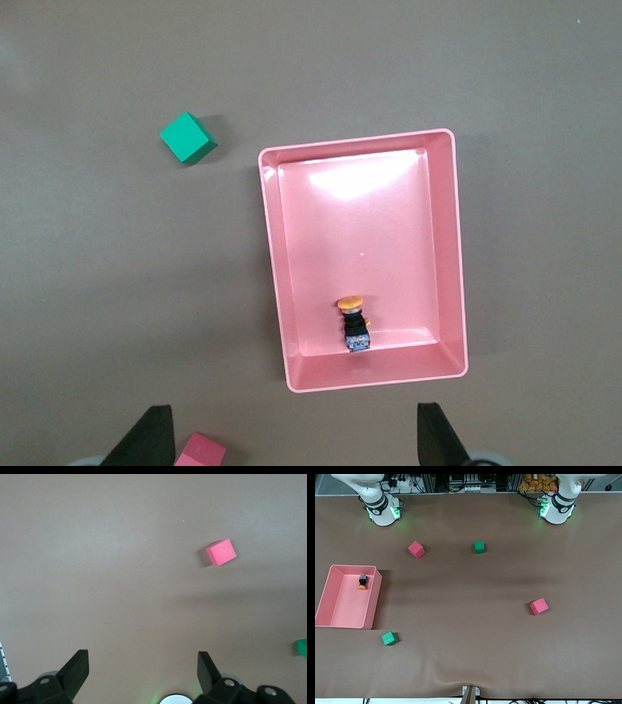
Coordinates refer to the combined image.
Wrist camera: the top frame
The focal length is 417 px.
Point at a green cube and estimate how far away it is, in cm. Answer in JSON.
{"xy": [189, 140], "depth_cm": 55.9}
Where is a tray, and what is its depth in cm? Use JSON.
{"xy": [450, 247], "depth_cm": 55.9}
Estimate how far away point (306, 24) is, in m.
0.577
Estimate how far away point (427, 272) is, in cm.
62.7
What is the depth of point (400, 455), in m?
0.676
